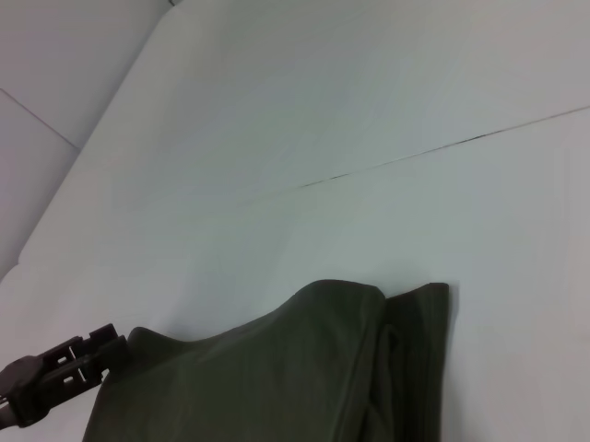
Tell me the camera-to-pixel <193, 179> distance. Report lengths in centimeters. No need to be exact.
60

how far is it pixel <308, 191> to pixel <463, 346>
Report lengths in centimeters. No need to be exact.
20

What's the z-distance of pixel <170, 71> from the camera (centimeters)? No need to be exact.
88

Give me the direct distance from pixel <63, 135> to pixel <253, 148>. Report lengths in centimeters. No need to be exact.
50

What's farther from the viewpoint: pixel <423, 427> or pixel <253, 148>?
pixel <253, 148>

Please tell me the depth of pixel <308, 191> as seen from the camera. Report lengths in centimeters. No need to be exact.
45

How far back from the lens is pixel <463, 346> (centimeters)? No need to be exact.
28

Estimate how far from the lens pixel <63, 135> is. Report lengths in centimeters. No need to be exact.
92

